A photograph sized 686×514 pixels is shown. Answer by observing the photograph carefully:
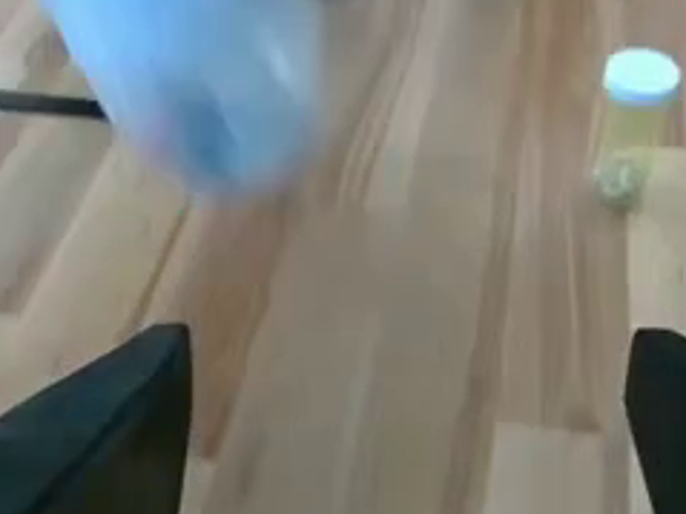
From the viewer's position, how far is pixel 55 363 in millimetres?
335

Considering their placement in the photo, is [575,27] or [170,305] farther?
[575,27]

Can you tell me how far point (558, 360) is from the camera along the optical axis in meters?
0.33

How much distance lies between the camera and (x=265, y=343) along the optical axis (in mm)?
336

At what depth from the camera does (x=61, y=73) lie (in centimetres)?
44.5

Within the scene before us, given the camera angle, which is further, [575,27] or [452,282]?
[575,27]

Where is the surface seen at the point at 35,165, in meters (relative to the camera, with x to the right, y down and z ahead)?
(-0.134, -0.040, 0.404)

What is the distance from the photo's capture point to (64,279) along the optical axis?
360 millimetres

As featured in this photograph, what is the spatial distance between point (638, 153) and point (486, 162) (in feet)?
0.21

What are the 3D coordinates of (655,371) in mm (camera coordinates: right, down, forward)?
(34, 12, 100)

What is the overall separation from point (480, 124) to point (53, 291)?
193mm

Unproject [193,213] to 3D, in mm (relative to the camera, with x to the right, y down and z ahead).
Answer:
(-61, -18, 380)

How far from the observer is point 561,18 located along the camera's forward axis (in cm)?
45.6

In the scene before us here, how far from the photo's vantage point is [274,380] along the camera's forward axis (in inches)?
12.83

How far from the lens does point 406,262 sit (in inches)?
14.06

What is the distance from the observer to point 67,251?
37.0cm

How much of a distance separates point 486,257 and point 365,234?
0.05m

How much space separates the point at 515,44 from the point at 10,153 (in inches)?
9.44

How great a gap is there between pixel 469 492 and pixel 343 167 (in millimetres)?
154

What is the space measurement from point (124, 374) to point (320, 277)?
266mm

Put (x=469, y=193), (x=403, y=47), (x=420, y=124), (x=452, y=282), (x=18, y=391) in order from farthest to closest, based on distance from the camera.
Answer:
(x=403, y=47) → (x=420, y=124) → (x=469, y=193) → (x=452, y=282) → (x=18, y=391)

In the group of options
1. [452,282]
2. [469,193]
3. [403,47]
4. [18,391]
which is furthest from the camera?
[403,47]

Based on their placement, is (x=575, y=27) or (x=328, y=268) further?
(x=575, y=27)
